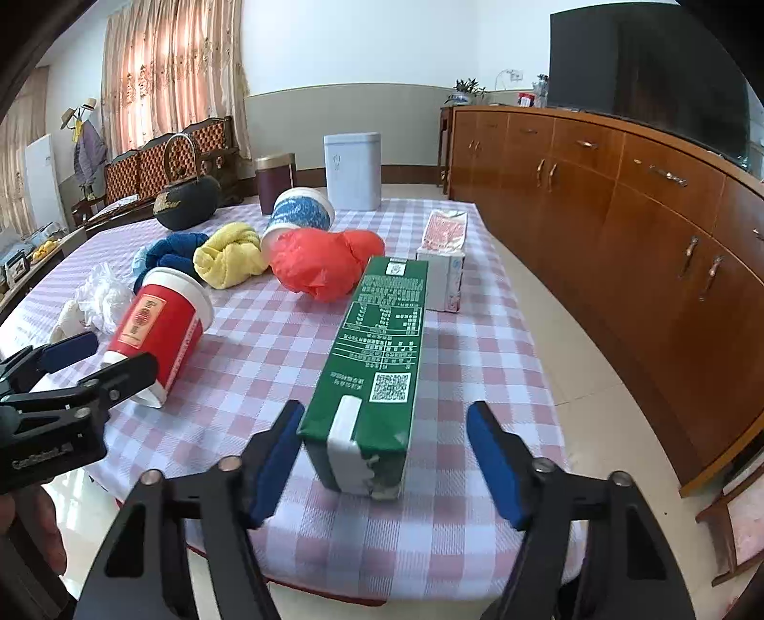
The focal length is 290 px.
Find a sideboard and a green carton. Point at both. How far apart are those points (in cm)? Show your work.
Sideboard: at (555, 201), depth ≈ 95.0 cm
Green carton: at (354, 429), depth ≈ 9.2 cm
Offset in the image plane ≈ 88.0 cm
Depth offset = 95.0 - 9.2 = 85.8 cm
Straight-line distance = sqrt(offset in the image plane^2 + depth offset^2) = sqrt(88.0^2 + 85.8^2) = 122.9 cm
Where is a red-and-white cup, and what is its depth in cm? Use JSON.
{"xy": [171, 311], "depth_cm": 15.3}
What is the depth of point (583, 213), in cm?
81.5
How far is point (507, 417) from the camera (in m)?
0.152
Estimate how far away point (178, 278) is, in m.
0.165
